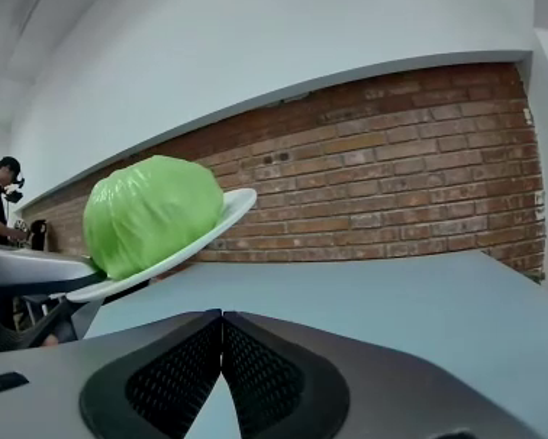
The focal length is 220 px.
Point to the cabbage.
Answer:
[150,209]

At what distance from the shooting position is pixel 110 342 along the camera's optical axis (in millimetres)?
61

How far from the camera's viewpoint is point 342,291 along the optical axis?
1.977 feet

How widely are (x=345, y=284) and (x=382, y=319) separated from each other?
0.662ft

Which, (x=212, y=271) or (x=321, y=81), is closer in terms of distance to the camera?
(x=321, y=81)

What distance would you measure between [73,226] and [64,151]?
71.6 centimetres

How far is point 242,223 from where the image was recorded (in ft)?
3.14

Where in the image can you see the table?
[439,309]

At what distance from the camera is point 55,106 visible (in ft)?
4.06

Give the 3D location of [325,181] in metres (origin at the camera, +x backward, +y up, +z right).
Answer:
(-0.834, 0.140, 0.197)

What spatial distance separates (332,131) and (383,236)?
1.406 ft

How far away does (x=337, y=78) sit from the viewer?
2.248ft

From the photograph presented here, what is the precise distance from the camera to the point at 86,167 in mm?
1116

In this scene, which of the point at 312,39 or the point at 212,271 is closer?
the point at 312,39

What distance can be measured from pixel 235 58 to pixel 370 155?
63.8cm

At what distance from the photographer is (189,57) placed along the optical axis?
0.79 metres

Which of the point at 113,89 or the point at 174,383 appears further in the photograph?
the point at 113,89

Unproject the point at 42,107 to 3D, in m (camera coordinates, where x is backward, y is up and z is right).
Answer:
(-1.356, 1.209, -2.443)

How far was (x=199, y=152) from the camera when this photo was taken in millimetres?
979
